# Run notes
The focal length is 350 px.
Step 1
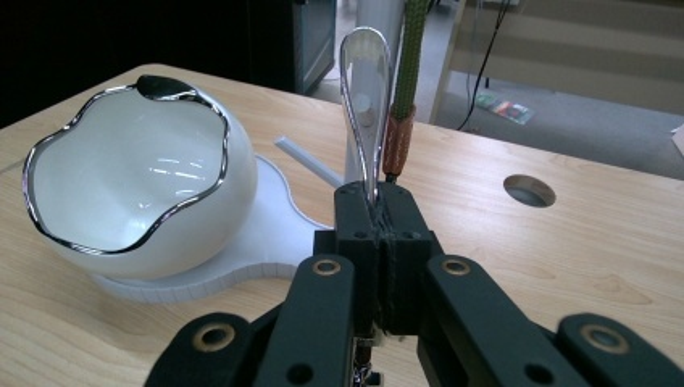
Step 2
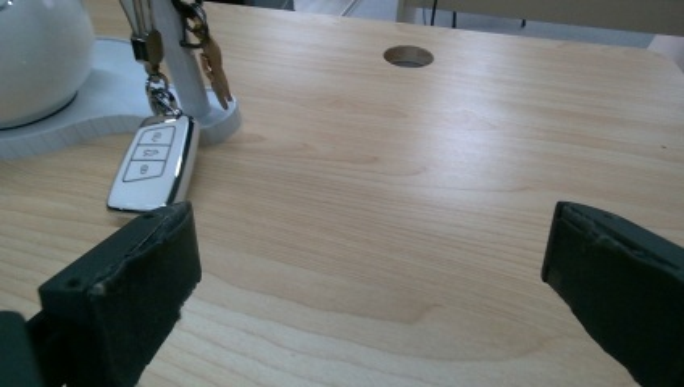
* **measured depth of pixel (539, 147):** 0.250 metres.
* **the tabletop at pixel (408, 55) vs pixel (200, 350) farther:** The tabletop at pixel (408, 55).
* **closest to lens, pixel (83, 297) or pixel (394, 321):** Pixel (83, 297).
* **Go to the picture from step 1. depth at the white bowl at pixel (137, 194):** 0.267 metres.
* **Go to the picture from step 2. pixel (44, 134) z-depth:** 0.237 metres.
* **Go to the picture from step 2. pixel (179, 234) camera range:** 0.080 metres.
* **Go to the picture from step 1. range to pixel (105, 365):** 0.205 metres.
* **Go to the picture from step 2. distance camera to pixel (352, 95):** 0.296 metres.
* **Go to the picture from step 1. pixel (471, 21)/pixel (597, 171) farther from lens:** Pixel (471, 21).
